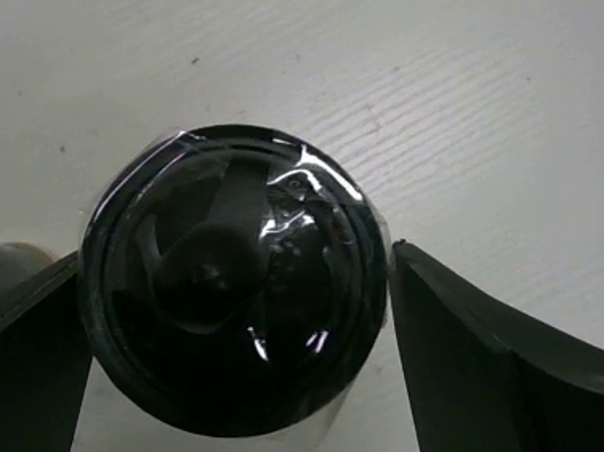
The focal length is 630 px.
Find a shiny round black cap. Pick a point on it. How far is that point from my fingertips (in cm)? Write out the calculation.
Where the fingertips would meet: at (244, 262), depth ≈ 14.9 cm
Shiny round black cap: at (233, 286), depth ≈ 11.3 cm
Ahead = object depth − fingertip depth = 11.3 − 14.9 = -3.6 cm
Right of the fingertips ≈ -0.1 cm
Down from the fingertips ≈ 0.0 cm
Straight-line distance = √(ahead² + right² + down²) = √((-3.6)² + (-0.1)² + 0.0²) = 3.6 cm
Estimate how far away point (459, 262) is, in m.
0.230
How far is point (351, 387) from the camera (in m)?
0.224
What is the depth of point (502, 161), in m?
0.236
